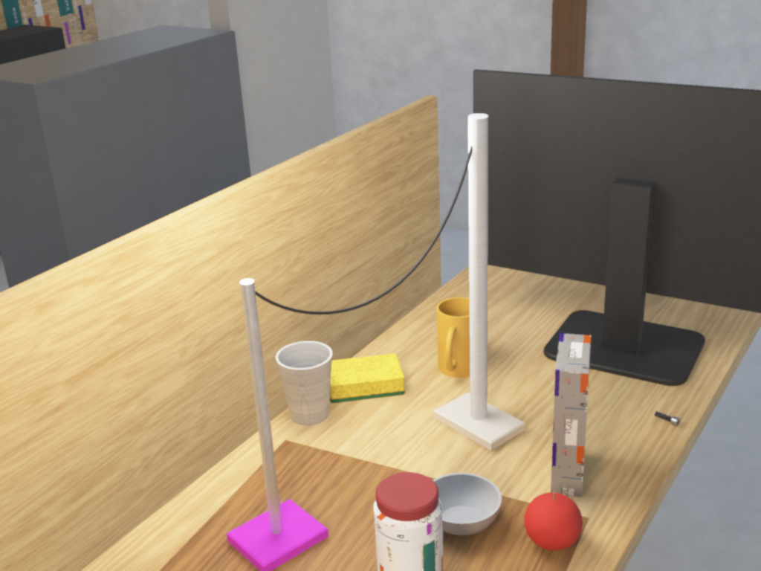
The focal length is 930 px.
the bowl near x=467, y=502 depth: 1.1 metres
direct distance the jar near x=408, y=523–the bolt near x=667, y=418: 0.5 metres
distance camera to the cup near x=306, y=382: 1.3 metres
